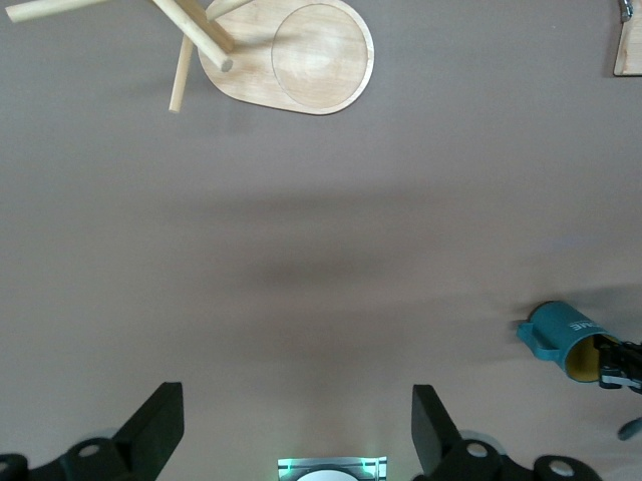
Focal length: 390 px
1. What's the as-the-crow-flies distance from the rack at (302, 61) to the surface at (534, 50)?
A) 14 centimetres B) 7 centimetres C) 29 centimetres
C) 29 centimetres
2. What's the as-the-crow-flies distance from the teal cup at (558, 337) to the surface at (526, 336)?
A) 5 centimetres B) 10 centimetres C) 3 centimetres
A) 5 centimetres
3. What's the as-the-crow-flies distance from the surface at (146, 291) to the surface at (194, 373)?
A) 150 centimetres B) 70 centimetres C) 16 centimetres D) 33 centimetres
C) 16 centimetres
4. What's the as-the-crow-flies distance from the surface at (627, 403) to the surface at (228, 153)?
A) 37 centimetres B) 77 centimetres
B) 77 centimetres
